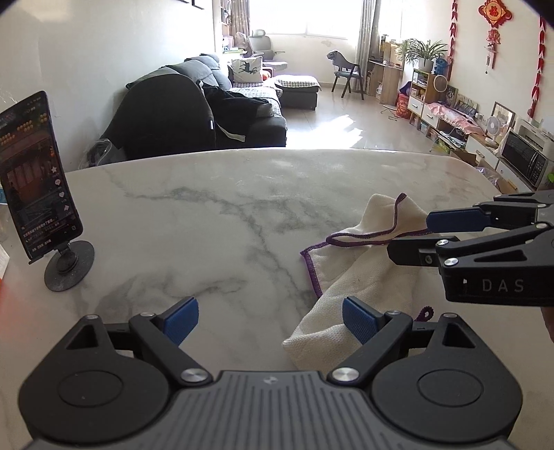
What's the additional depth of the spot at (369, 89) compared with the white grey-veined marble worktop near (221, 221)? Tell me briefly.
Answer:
By about 342.5 cm.
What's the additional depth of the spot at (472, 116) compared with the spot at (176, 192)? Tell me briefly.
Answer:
By about 151.9 cm.
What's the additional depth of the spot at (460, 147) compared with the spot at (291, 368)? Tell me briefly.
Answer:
By about 170.9 cm.
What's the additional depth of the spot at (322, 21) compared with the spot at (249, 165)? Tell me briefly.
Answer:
By about 283.0 cm.
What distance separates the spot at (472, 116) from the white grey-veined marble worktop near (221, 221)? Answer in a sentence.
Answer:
I get 301.0 cm.
